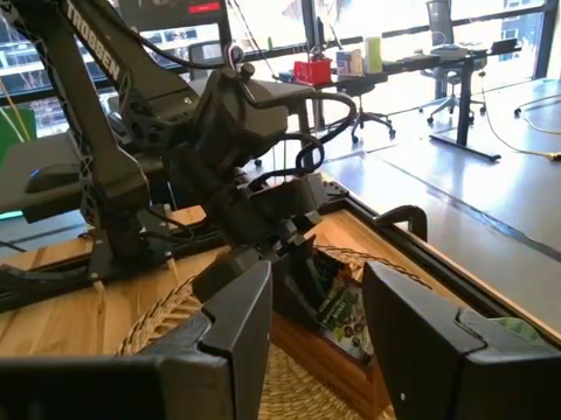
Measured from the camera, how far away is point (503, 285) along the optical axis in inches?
64.60

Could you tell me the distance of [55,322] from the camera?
501 mm

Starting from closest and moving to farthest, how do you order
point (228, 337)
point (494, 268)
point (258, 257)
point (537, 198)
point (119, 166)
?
1. point (228, 337)
2. point (258, 257)
3. point (119, 166)
4. point (494, 268)
5. point (537, 198)

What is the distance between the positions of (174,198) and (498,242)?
5.657ft

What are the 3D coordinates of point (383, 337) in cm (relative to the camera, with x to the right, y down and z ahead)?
(2.4, 3.0, 8.8)

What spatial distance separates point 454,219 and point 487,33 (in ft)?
9.736

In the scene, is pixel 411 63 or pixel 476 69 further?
pixel 476 69

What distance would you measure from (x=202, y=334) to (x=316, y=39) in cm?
380.0

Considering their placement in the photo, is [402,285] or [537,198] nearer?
[402,285]

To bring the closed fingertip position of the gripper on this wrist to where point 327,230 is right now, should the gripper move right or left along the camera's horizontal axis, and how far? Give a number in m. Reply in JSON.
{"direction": "right", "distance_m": 0.064}

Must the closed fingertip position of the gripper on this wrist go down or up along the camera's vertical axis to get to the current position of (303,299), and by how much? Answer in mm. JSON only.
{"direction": "down", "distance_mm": 65}

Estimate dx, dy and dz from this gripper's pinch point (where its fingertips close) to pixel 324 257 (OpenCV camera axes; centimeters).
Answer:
(3.5, 3.3, 30.6)

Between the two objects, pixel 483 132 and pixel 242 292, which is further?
pixel 483 132

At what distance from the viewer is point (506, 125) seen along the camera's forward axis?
3.326 metres

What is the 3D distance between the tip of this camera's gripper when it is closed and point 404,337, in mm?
35

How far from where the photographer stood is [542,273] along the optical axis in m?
1.672

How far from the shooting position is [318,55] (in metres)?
2.414

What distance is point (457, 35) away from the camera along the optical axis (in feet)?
12.837

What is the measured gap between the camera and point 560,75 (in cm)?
421.2

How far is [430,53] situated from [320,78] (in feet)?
2.664

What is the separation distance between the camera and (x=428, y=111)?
3744 mm

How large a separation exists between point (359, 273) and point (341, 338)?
72 millimetres

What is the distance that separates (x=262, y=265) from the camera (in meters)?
0.100

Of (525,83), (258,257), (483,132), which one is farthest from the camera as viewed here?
(525,83)

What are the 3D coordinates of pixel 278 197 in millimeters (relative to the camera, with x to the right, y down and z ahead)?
(-1, -11, 348)

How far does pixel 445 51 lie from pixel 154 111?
2.629 metres

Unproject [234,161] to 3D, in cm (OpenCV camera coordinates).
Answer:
(-4.1, -4.3, 33.7)
